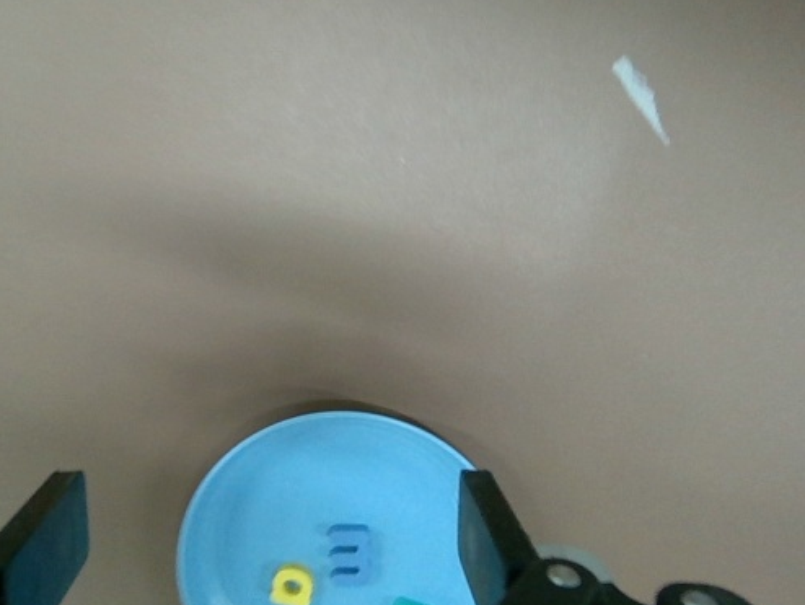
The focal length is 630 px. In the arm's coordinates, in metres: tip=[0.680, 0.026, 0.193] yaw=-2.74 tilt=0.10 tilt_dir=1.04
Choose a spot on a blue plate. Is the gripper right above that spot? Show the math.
Blue plate: at (336, 498)
Spot straight below the gripper: (324, 302)
Gap right in the picture ≈ 0.006 m
Gap up in the picture ≈ -0.118 m
Picture right, in the arm's axes = (cos(yaw), sin(yaw)) = (cos(-2.74), sin(-2.74)) = (-0.920, -0.391)
Picture up, in the arm's axes = (-sin(yaw), cos(yaw)) = (0.391, -0.920)
Move = gap right · picture right + gap up · picture up = 0.006 · (-0.920, -0.391) + (-0.118) · (0.391, -0.920) = (-0.052, 0.106) m
Target = tip + move = (0.680, 0.026) + (-0.052, 0.106) = (0.628, 0.132) m
Distance to move = √((-0.052)² + 0.106²) = 0.118 m
Lined up (within 0.02 m)? 0.118 ≥ 0.02, so no
